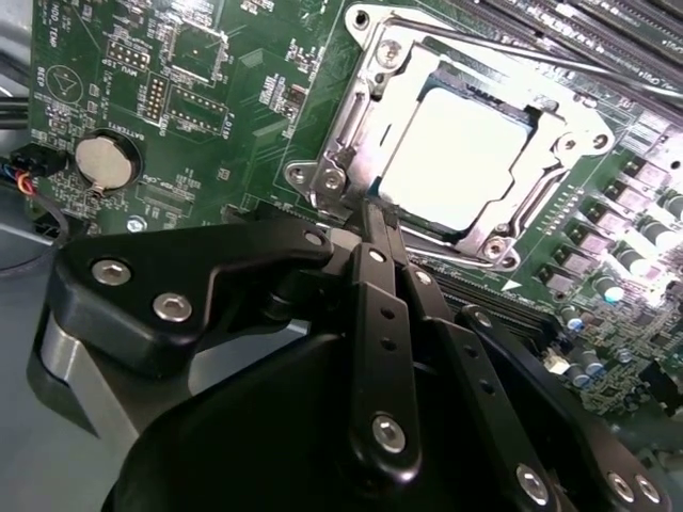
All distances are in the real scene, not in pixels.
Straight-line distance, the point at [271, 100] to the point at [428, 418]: 114 mm.
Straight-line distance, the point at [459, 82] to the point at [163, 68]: 98 mm.
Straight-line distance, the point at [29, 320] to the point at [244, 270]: 99 mm.
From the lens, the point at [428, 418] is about 80 mm away.
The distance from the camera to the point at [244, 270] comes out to 91 mm.
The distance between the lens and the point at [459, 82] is 137 mm.
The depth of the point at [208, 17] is 132 mm.
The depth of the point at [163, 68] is 140 mm.
